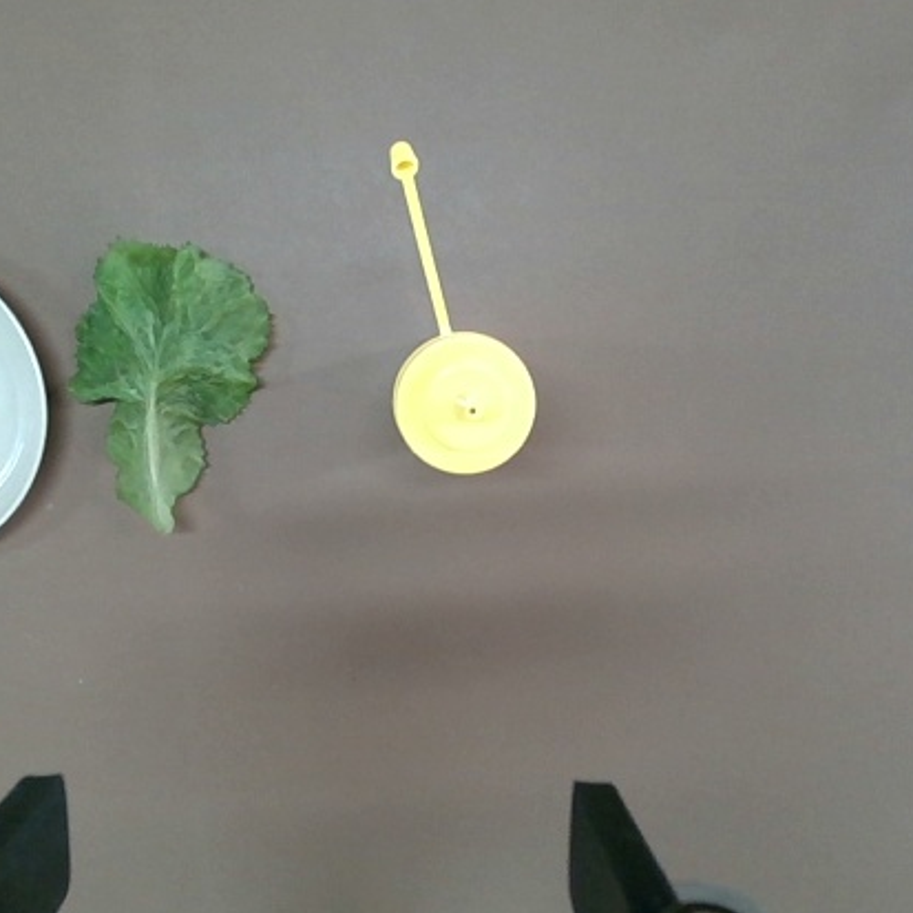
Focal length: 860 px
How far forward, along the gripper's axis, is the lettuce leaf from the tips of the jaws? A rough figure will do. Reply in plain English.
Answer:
Looks like 373 mm.
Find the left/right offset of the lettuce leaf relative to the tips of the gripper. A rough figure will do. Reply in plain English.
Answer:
113 mm left, more or less.
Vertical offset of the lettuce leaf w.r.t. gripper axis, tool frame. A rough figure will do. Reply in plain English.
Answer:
Looks like 113 mm up.
